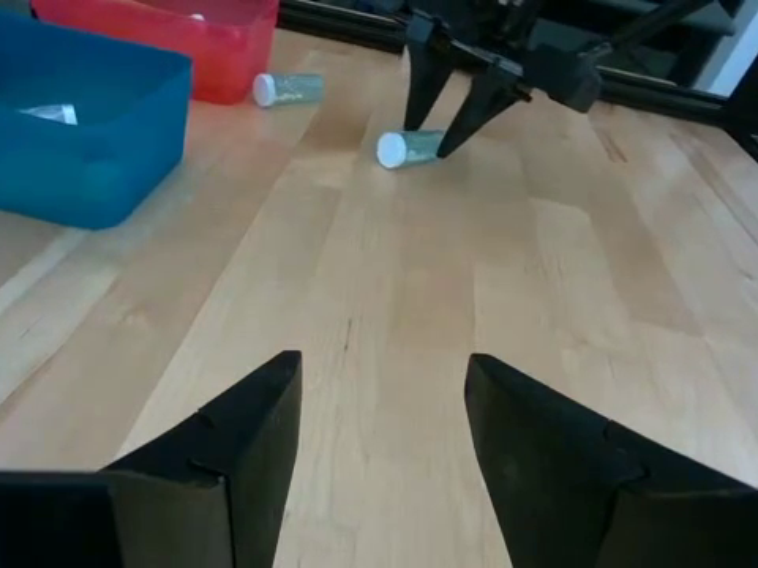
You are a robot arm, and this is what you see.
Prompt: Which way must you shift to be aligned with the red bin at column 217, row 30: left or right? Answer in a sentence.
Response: With the gripper as reference, the red bin at column 217, row 30 sits to the left.

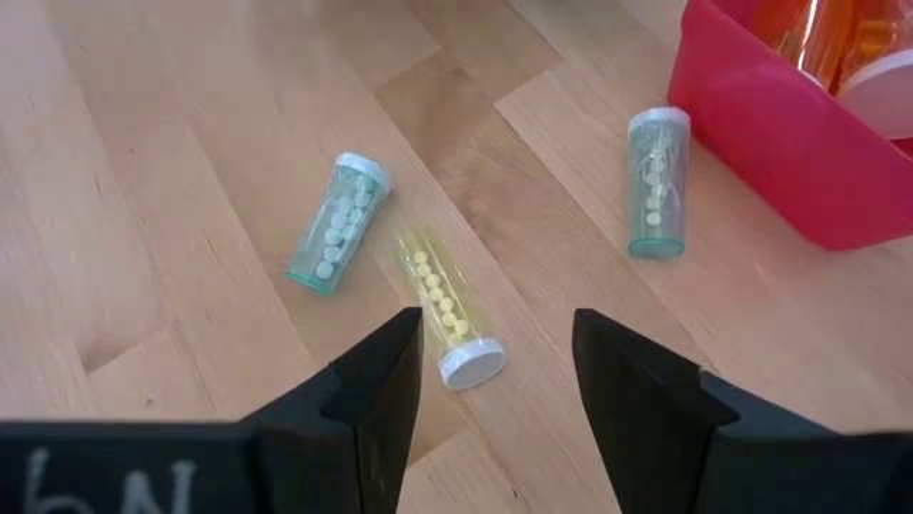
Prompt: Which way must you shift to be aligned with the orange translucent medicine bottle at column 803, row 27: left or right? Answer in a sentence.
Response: With the gripper as reference, the orange translucent medicine bottle at column 803, row 27 sits to the right.

